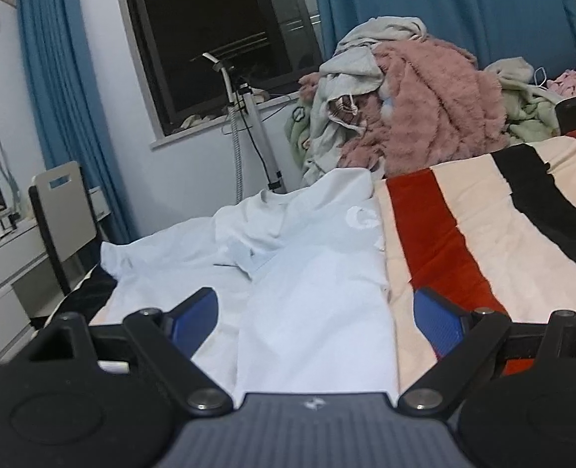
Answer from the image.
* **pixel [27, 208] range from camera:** 1.60 metres
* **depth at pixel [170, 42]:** 1.77 metres
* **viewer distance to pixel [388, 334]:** 0.32 metres
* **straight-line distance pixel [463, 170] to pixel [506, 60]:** 1.19 metres
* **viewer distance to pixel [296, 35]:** 1.73 metres
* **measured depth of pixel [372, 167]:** 1.26 metres
